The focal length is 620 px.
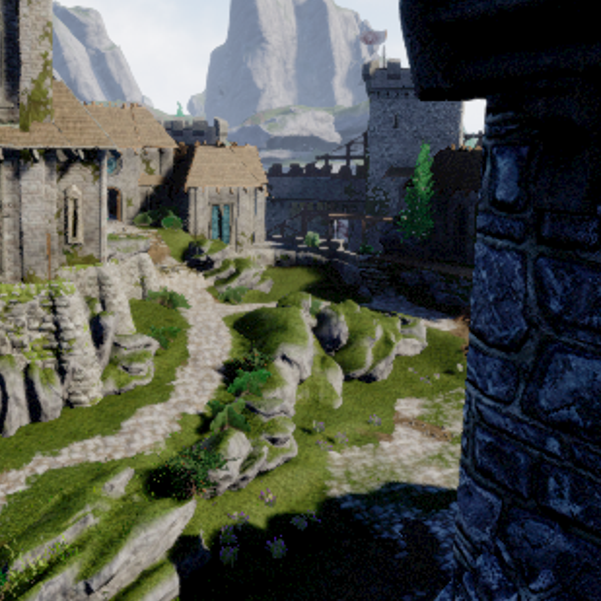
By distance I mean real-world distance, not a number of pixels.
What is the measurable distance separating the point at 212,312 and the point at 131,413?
13931mm

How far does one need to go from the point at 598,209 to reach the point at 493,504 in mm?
2393

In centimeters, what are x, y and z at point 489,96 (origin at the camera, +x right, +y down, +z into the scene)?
(140, -158, 488)

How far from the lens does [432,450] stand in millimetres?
29566

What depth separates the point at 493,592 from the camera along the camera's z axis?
5.19 m

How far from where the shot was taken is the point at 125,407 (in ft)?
85.1

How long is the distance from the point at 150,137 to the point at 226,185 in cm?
729

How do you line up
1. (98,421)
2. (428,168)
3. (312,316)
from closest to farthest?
1. (98,421)
2. (312,316)
3. (428,168)

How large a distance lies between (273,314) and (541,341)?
101ft

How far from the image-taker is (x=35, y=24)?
22587 millimetres

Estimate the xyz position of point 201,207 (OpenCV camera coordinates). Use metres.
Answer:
(-8.04, -7.52, 48.35)

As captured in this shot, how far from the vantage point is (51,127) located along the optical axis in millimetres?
23775

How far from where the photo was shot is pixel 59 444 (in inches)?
893

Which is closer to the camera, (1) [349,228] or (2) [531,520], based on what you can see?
(2) [531,520]

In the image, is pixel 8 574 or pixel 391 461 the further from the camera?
pixel 391 461

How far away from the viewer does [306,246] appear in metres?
54.6

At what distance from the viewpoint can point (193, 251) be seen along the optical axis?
4500 cm

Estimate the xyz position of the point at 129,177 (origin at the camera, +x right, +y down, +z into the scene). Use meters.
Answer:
(-13.71, -9.80, 47.26)

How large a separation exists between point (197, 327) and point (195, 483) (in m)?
14.4

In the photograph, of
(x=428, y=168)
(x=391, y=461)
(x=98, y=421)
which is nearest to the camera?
(x=98, y=421)

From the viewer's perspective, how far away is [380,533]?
23.5 meters

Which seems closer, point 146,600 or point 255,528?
point 146,600

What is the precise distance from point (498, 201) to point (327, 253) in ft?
161
